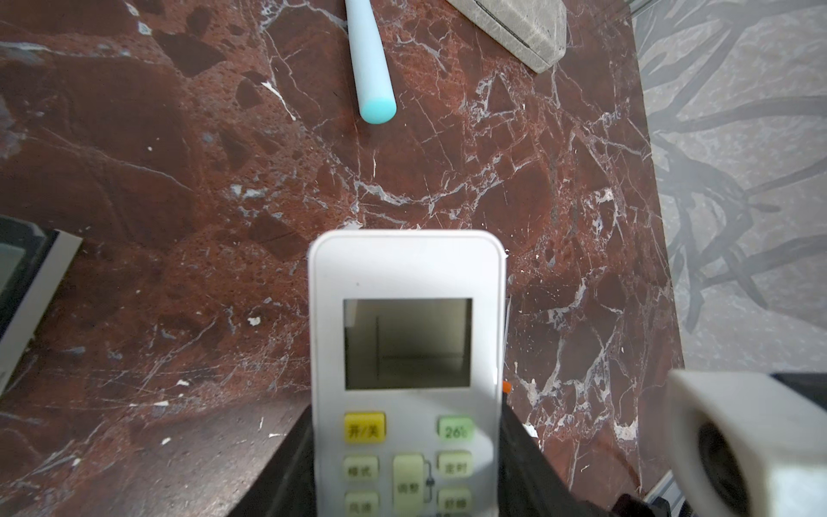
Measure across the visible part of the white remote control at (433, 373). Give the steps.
Real size ≈ 5.4 cm
Edges: (311, 373), (503, 373)
Apparent size = 503 - 311 = 192 px
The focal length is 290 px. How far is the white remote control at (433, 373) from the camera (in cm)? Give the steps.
Distance = focal length · real size / apparent size = 290 · 5.4 / 192 = 8.2 cm
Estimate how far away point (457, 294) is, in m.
0.080
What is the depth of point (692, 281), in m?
0.509
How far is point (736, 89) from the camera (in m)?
0.453
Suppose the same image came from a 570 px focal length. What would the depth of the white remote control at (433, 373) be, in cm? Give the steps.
Distance = focal length · real size / apparent size = 570 · 5.4 / 192 = 16.0 cm
